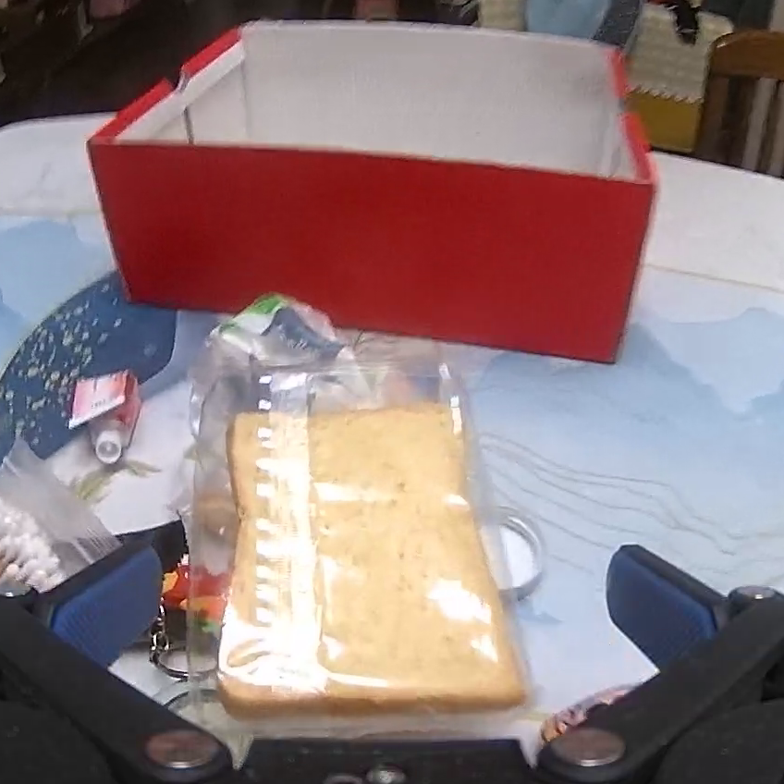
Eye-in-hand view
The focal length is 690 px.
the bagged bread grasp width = 72 millimetres.
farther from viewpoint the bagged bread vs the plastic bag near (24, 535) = The plastic bag.
